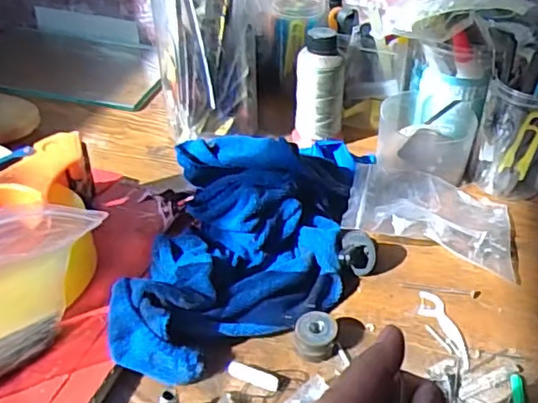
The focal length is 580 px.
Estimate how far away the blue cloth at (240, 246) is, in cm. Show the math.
Edge pixels: (110, 291), (345, 289)
Real size ≈ 19.1 cm
Size in the image = √((345 - 110)² + (291 - 289)²) = 235 px
Distance = focal length · real size / size in the image = 580 · 19.1 / 235 = 47.1 cm
